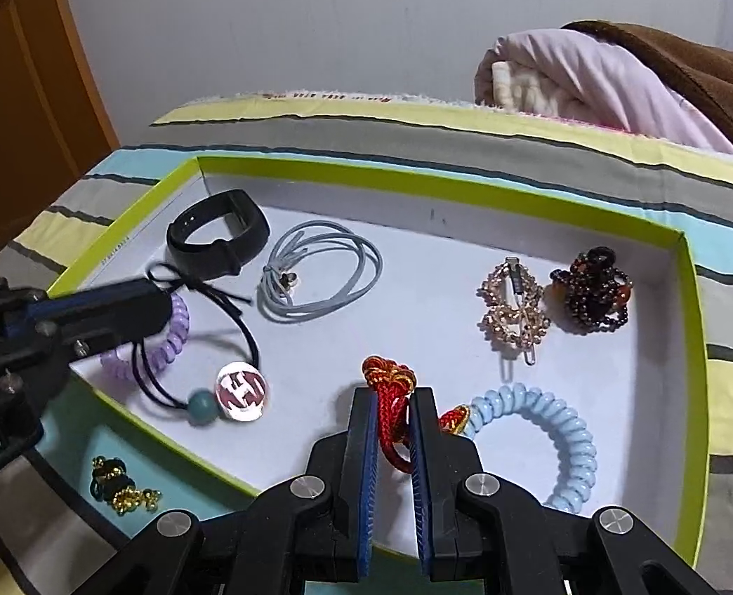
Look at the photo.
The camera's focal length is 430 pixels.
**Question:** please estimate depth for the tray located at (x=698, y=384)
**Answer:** Approx. 10.8 cm

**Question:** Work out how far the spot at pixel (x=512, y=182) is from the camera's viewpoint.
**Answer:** Approx. 23.9 cm

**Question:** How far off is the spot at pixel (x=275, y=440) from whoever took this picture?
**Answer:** Approx. 14.8 cm

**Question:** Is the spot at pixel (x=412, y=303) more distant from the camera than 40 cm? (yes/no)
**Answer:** No

